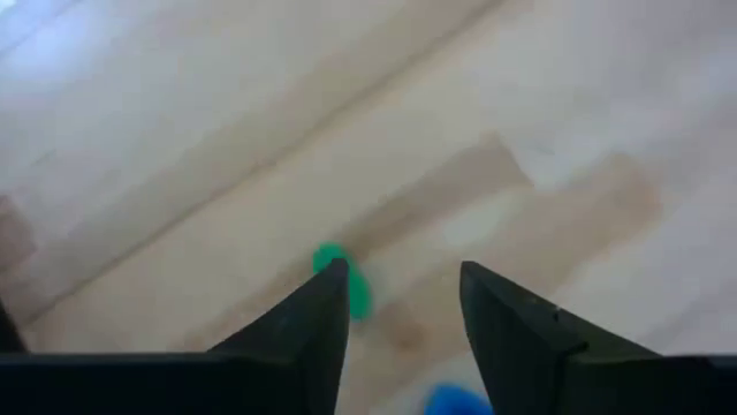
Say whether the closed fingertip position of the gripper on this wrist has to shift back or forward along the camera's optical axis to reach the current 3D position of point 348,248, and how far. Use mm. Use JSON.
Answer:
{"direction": "forward", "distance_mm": 105}

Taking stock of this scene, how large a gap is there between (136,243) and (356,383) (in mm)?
149

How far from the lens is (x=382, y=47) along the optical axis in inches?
8.63

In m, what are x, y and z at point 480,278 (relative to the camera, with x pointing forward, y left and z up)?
(0.091, -0.027, -0.017)

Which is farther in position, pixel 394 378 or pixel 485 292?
pixel 394 378

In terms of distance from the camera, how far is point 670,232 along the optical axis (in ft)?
0.71

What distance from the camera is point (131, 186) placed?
0.21 m

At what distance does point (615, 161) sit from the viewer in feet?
0.71

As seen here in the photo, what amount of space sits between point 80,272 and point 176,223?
62 mm

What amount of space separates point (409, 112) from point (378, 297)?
10.9cm

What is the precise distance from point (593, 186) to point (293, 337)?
21.3cm

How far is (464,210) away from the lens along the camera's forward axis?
21.6 cm

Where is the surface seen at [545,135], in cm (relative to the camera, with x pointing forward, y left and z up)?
(21.8, -10.2, 4.4)

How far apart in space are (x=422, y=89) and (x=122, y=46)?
7.03 inches

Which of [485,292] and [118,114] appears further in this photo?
[118,114]

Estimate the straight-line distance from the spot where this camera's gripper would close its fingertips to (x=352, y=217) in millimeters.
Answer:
109

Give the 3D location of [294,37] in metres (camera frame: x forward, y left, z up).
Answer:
(0.219, 0.046, 0.102)

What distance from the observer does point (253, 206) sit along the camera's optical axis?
8.45 inches

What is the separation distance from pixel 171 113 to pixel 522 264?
0.22 meters

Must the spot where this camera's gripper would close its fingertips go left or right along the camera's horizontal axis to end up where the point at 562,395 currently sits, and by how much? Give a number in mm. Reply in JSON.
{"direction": "right", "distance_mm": 20}

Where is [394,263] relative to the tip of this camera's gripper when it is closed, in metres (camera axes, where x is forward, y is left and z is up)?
(0.104, -0.003, -0.011)

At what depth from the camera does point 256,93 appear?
0.22m

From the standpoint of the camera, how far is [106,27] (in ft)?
0.72

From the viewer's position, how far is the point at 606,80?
0.22 meters
